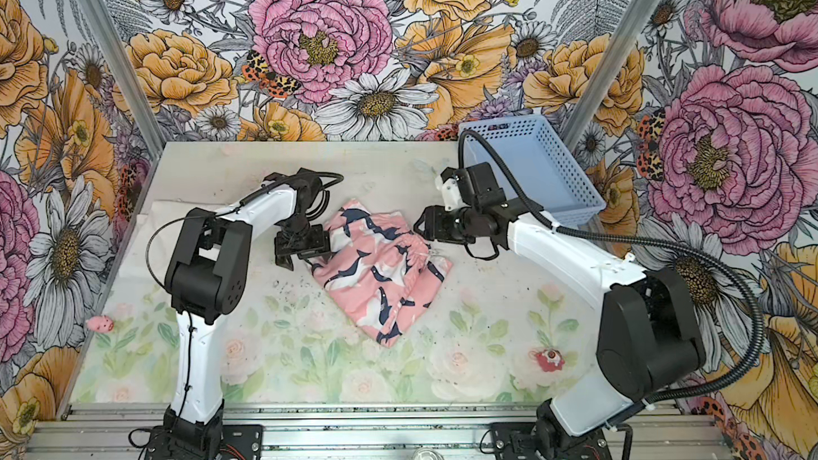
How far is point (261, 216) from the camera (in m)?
0.65
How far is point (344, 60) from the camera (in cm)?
107.0
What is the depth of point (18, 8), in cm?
73.8
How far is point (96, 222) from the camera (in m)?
0.97
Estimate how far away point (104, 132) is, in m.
1.01
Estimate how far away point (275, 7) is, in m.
0.96
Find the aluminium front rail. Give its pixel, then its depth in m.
(302, 444), 0.768 m
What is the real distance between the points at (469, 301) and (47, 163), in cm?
89.7
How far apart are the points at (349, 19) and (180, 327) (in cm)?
73.8
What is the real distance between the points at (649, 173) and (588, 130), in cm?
26.0
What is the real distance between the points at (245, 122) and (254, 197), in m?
0.60
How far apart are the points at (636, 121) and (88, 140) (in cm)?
123.9
